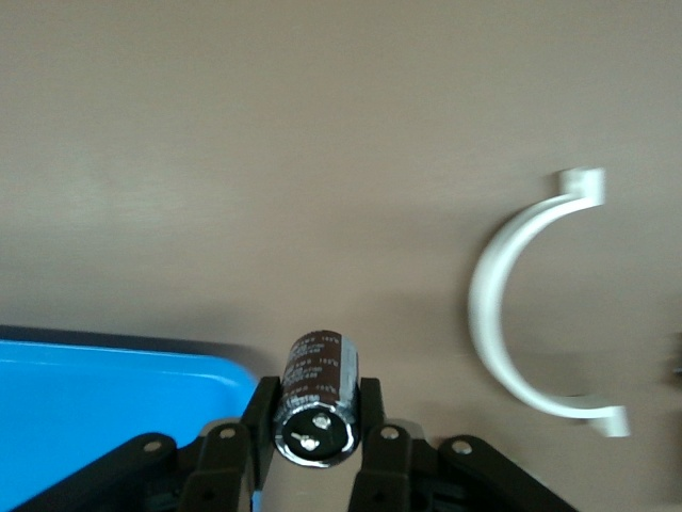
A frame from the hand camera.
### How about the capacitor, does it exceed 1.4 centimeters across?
yes

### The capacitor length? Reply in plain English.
The actual length of the capacitor is close to 4.8 centimeters.

